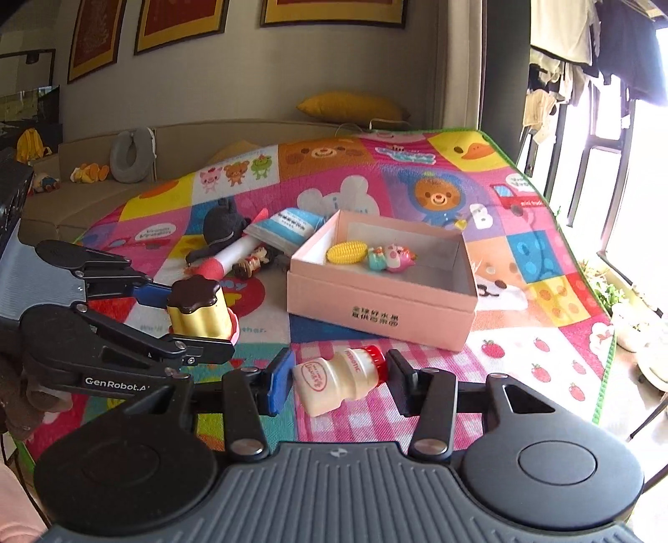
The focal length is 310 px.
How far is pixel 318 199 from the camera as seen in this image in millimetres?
556

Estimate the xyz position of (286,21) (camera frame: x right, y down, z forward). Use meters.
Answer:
(-0.250, -1.241, 1.080)

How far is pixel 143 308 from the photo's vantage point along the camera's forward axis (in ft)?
1.055

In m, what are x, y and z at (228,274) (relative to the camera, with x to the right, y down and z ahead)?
(-0.153, -0.010, 0.412)

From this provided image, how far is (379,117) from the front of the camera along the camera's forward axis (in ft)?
3.327

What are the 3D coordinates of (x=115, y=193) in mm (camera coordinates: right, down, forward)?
(-1021, -404, 1113)

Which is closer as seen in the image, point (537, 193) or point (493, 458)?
point (493, 458)

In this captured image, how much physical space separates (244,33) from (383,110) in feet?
2.927

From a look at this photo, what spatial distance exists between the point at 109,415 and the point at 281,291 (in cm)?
33.4

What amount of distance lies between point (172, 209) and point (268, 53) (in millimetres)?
1116

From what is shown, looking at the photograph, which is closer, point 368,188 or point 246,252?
point 246,252

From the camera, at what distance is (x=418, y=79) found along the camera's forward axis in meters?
1.130

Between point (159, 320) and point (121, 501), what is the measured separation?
0.321 m

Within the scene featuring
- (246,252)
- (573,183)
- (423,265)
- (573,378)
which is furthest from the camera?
(573,183)

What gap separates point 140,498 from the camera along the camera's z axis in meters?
0.035

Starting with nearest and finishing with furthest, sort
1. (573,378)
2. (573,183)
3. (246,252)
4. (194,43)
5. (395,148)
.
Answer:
(573,378), (246,252), (395,148), (194,43), (573,183)

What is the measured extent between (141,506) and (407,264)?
16.81 inches

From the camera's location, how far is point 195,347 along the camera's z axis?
14.7 centimetres

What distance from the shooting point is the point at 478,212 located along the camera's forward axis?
0.514 m

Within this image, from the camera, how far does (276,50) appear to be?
1.162 metres

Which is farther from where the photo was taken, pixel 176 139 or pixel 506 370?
pixel 176 139

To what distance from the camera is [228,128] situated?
1.193 metres

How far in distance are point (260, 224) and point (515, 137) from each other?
996mm
